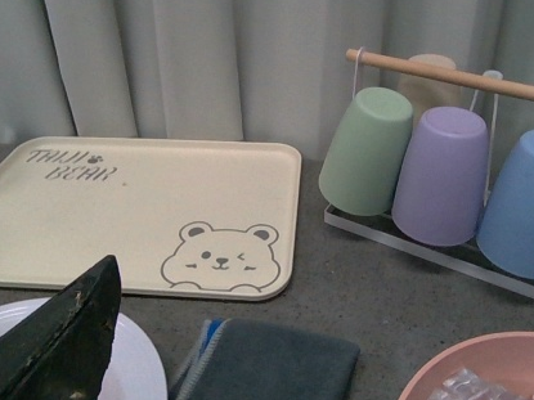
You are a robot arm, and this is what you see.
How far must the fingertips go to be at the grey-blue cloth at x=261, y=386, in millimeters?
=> 309 mm
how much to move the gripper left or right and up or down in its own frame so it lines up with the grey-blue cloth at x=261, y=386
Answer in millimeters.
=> 21 mm left, 263 mm down
